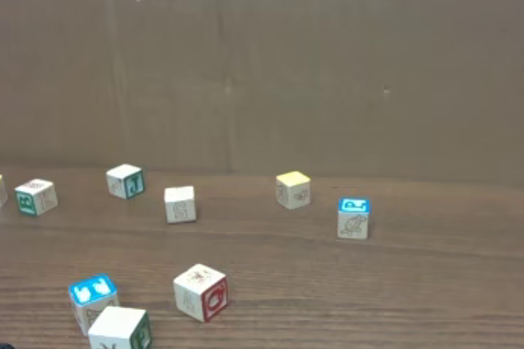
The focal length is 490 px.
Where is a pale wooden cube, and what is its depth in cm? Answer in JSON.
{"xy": [120, 333], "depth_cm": 33.3}
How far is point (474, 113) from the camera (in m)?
0.577
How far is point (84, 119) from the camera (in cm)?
66.5
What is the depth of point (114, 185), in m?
0.587
